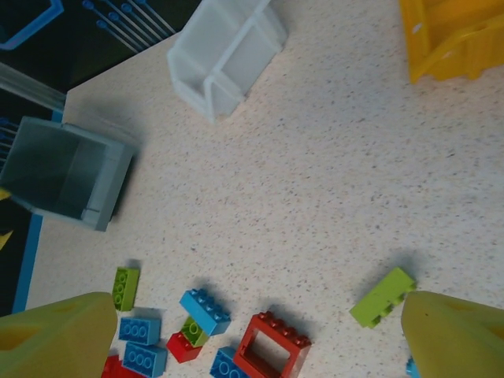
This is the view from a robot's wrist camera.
Which half of the photo would a careless crop have to discard to lose the orange-yellow container at (453, 35), right or left?
(a) left
(b) right
b
Would the orange-yellow container at (453, 35) be left of centre in a horizontally flipped copy of this image?
(a) no
(b) yes
b
Dragging a cursor across the photo from the right edge to the left edge, which would it pass first, the blue brick at (198, 303) or the green lego at (387, 294)?
(a) the blue brick
(b) the green lego
b
Nudge the blue brick at (198, 303) a little rightward in the picture: are the green lego at (387, 294) and the blue brick at (198, 303) then closer together or further apart?
(a) closer together
(b) further apart
a
